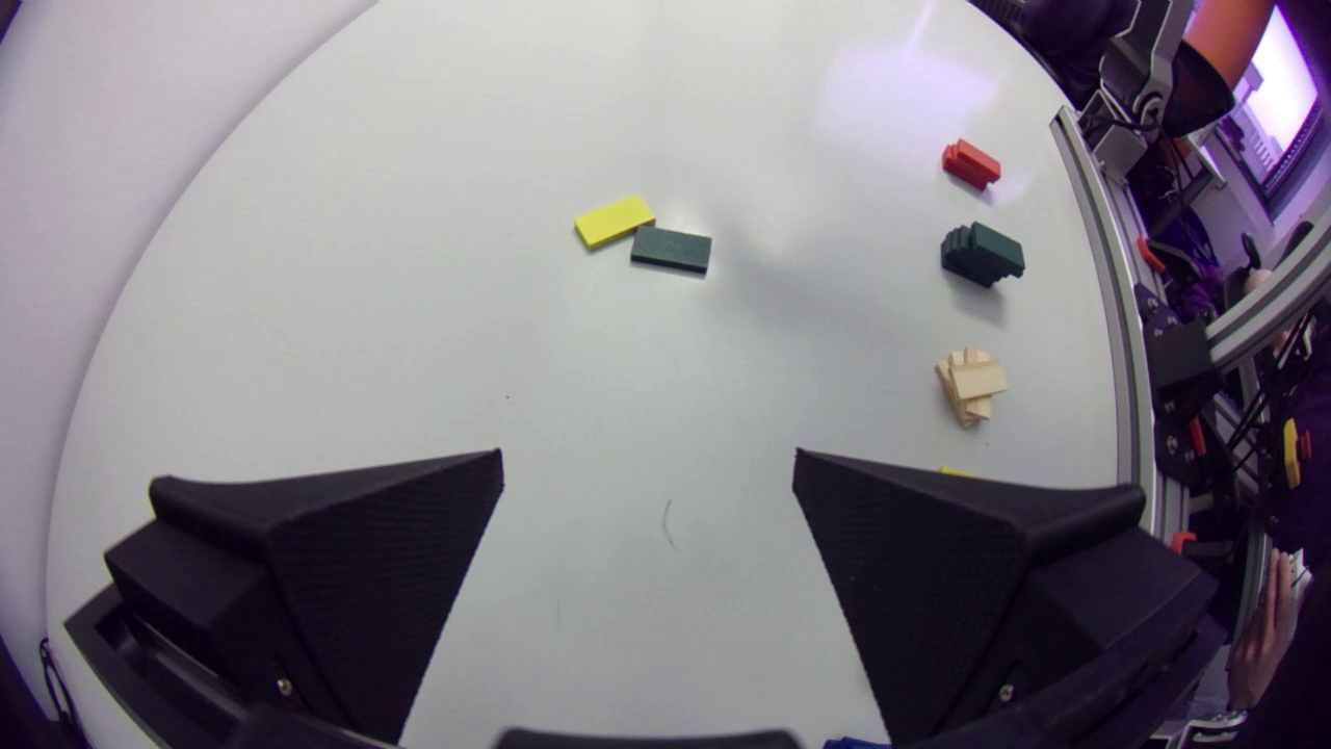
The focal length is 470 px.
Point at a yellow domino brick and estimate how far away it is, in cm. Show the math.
Position in the image: (603, 225)
Opposite edges: (581, 235), (647, 206)
Apparent span = √((647 - 581)² + (235 - 206)²) = 72 px
Actual span ≈ 4.2 cm
Distance = focal length · actual span / apparent span = 470 · 4.2 / 72 = 27.4 cm
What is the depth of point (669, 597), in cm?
18.3
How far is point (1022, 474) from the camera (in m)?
0.204
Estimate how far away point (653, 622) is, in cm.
17.8
